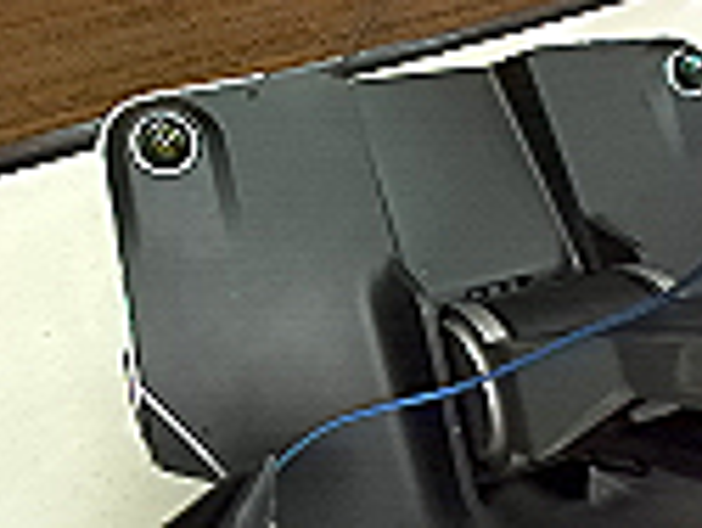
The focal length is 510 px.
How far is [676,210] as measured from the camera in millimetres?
524

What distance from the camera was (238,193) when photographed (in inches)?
17.13

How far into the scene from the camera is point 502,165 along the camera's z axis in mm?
524

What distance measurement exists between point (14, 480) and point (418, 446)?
1.778 feet

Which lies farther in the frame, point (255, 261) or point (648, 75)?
point (648, 75)

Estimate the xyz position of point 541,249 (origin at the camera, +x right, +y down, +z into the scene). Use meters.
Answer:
(0.190, -0.014, 0.508)

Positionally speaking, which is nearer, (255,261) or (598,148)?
(255,261)

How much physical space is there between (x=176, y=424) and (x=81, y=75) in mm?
562

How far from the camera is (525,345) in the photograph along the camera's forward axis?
0.329m

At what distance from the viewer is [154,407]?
0.387m

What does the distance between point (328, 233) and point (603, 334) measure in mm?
234

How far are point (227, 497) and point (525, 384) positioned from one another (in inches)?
10.27

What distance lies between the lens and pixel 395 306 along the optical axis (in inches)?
16.98

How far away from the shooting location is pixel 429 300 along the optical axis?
392 mm

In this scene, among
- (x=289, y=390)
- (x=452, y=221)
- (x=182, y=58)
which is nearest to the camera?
(x=289, y=390)

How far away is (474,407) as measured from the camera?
35.6 cm

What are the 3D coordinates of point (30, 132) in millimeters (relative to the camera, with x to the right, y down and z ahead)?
(-420, -174, 665)

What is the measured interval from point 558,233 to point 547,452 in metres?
0.266

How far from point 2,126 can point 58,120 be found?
0.078 meters

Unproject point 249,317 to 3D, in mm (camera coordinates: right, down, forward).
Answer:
(-82, 44, 414)

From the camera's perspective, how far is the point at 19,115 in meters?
0.697

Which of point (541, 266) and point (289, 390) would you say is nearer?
point (289, 390)

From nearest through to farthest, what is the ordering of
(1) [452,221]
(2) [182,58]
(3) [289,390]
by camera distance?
(3) [289,390]
(1) [452,221]
(2) [182,58]
